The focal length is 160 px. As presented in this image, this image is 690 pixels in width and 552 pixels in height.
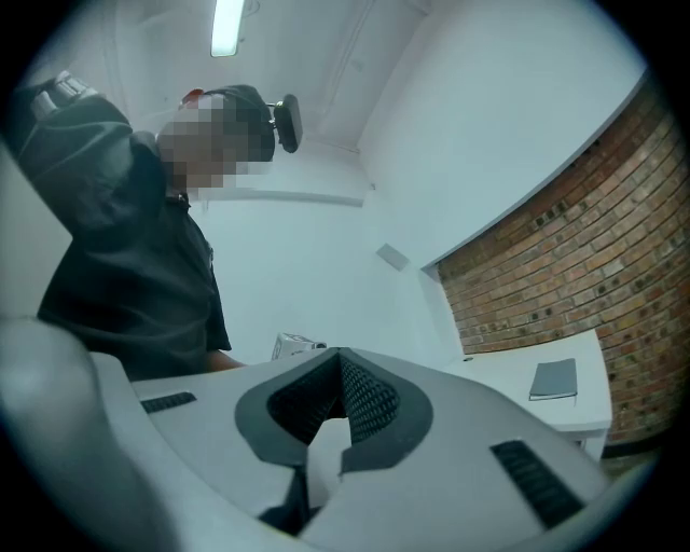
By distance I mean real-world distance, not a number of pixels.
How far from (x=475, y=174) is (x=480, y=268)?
542 mm

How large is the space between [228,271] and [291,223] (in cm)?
55.9

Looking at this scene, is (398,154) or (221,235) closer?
(221,235)

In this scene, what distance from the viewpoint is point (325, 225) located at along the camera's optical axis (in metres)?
1.25

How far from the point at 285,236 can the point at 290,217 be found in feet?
0.62

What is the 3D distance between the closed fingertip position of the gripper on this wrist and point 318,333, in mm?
870

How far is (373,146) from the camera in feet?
4.91

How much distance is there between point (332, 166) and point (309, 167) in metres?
0.25

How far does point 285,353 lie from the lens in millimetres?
257

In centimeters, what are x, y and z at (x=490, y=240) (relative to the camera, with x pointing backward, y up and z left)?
(-74.5, 18.1, -84.5)

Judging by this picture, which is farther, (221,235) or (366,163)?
(366,163)

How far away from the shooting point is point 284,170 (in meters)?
1.34

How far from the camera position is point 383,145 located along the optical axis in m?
1.34

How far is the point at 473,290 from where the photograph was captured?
0.86m

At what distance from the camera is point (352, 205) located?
1.43 m

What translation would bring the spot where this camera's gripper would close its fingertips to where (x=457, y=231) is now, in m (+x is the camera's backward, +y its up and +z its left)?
(-0.698, 0.287, -0.659)

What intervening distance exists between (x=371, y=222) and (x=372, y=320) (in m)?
0.84

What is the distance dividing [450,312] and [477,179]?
0.86 meters

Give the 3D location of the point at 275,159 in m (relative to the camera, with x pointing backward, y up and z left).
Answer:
(-1.392, 1.146, 0.680)

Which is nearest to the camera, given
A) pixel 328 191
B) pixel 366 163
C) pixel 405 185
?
pixel 405 185

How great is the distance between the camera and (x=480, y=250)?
808 mm

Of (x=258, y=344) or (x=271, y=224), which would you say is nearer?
(x=258, y=344)

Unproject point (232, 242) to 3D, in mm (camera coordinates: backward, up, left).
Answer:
(-990, 208, 757)

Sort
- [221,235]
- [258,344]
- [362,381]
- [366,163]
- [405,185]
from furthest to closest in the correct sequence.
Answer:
[366,163] > [405,185] > [221,235] > [258,344] > [362,381]

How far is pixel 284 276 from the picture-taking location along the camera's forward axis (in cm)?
99.6

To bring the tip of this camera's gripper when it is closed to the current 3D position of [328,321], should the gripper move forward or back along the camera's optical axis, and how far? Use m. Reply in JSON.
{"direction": "forward", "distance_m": 0.848}

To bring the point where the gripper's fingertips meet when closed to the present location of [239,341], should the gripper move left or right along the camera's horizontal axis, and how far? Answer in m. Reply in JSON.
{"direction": "left", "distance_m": 0.559}
